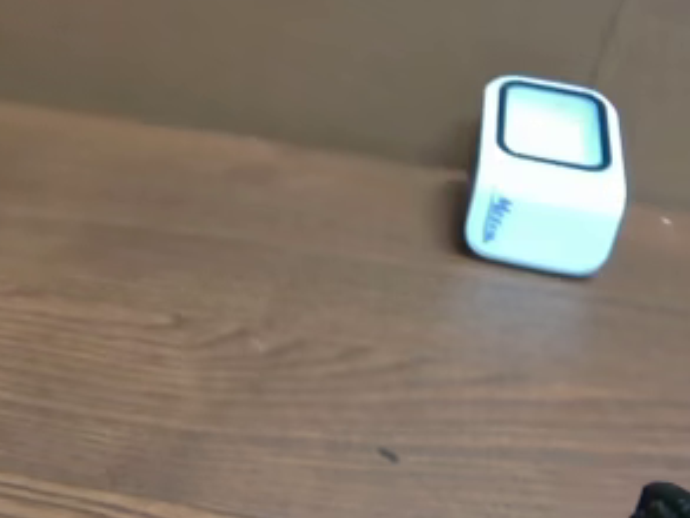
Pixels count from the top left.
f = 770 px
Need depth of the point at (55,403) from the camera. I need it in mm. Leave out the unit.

324

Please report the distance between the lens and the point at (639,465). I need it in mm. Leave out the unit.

359

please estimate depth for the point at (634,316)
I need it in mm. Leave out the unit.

471

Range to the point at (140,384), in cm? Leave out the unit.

34.4

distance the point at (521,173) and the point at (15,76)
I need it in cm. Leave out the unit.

43.3

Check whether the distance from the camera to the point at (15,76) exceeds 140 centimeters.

No

